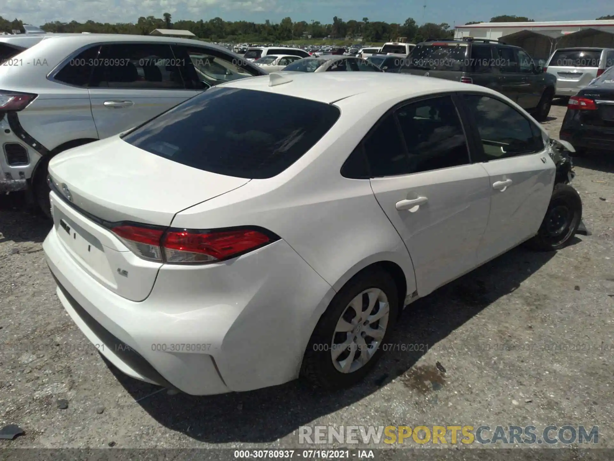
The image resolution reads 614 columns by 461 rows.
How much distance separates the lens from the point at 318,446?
2301 mm

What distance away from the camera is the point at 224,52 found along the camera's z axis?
554 cm

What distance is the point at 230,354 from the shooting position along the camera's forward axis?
1.99 meters

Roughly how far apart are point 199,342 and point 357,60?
44.2 feet

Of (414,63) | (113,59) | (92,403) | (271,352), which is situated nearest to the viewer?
(271,352)

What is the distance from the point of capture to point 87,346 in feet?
9.58

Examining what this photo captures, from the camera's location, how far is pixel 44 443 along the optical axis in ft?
7.37

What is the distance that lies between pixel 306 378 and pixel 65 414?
4.19 ft

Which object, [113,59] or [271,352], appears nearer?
[271,352]

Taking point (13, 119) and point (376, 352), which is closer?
point (376, 352)

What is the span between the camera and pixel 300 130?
2418 mm

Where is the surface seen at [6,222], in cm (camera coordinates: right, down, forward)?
(-313, -8, 481)

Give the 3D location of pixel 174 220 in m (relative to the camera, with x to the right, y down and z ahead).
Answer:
(-0.54, -0.04, 1.88)

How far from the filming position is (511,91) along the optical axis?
403 inches

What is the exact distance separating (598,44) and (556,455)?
34.6 metres

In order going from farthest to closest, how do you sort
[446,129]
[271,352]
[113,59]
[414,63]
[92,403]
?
[414,63]
[113,59]
[446,129]
[92,403]
[271,352]

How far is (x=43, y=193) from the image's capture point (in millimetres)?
4438

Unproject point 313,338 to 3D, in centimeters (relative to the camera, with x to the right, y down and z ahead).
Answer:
(3, 53, 228)

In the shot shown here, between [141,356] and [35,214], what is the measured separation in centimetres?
380

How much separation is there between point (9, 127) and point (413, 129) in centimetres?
352

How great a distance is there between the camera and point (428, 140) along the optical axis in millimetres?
2852

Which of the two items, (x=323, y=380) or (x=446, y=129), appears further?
(x=446, y=129)

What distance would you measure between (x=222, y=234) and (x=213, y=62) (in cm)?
450
